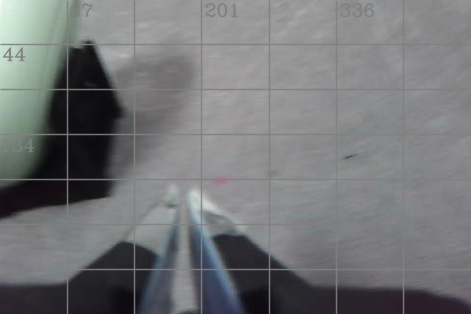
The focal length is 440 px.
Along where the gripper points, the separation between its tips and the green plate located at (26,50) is 0.126 m.
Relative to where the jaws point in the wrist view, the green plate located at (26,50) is 0.019 m up.
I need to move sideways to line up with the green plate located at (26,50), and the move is 0.087 m to the left.
